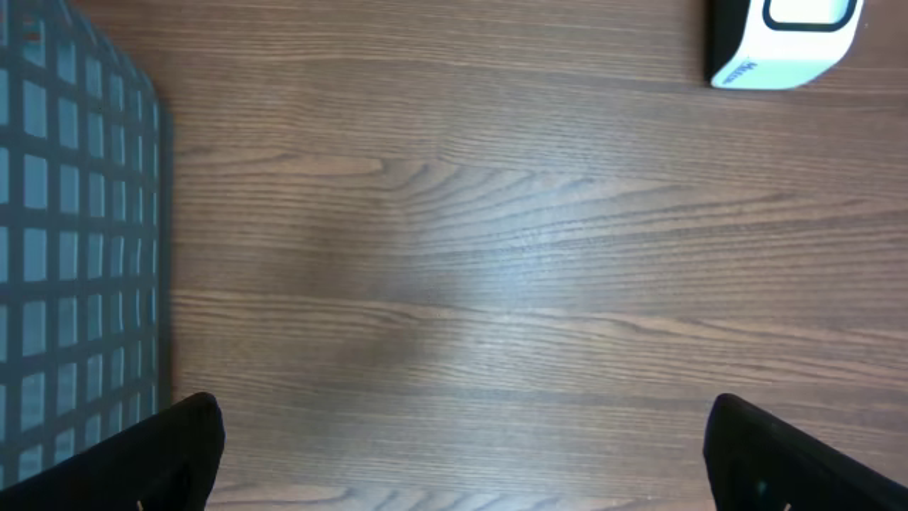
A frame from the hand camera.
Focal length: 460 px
L/R offset from the jaws to the grey basket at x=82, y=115: Left 216 millimetres.
vertical aim offset for the grey basket, gripper frame: Up 30 millimetres.
